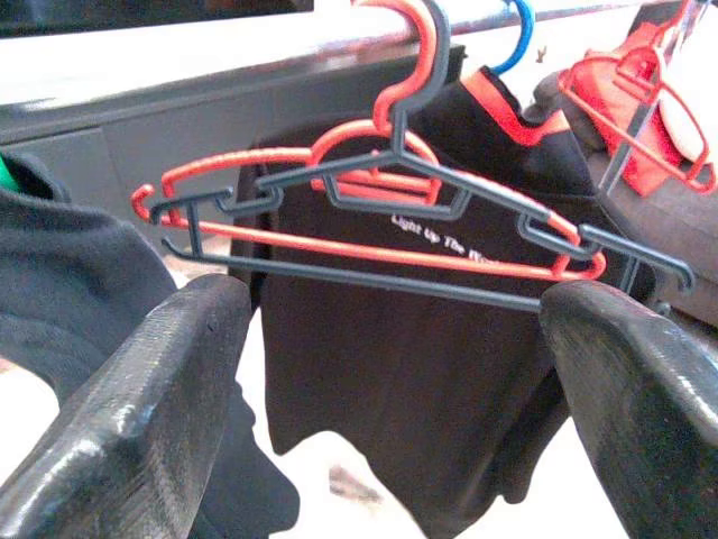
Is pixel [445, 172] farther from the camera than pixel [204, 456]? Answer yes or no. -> Yes
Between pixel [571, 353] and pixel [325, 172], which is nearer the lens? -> pixel [571, 353]
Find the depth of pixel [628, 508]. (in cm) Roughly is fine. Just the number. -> 7
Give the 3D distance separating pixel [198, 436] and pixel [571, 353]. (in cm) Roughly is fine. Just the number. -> 7
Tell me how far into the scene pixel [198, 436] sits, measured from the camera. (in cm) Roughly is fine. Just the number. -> 7
